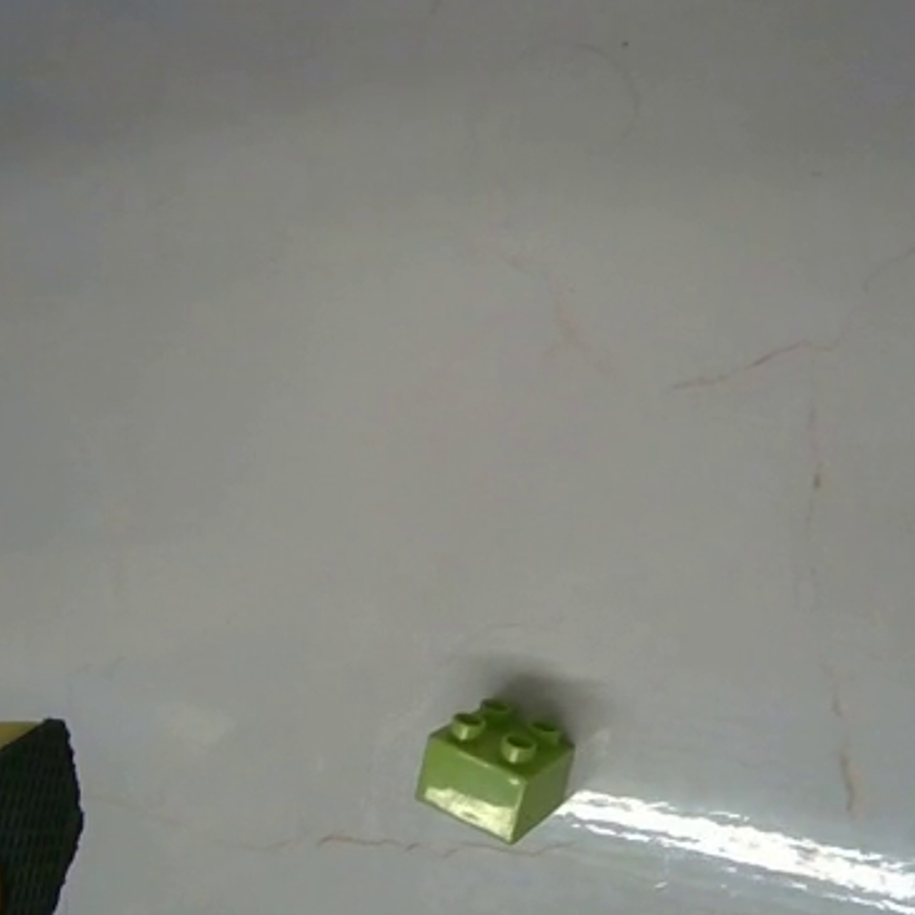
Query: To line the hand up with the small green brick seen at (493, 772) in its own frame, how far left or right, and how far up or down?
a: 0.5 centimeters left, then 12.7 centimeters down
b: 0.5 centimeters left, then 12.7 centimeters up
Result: a: 0.5 centimeters left, then 12.7 centimeters down
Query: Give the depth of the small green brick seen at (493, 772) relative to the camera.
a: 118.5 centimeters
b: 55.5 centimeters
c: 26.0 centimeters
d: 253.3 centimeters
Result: c: 26.0 centimeters
